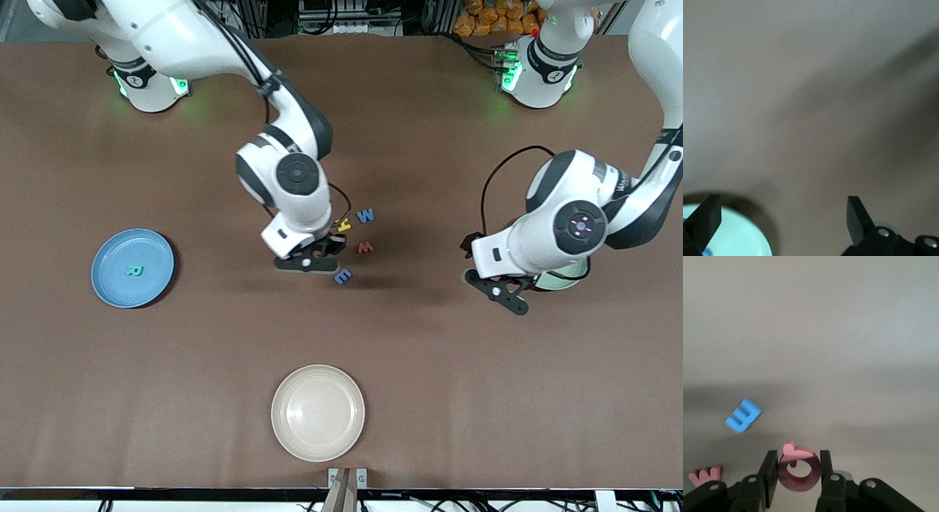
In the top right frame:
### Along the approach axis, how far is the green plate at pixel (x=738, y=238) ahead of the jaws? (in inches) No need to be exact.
approx. 6 inches

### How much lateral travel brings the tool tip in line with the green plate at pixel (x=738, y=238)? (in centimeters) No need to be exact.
8 centimeters left

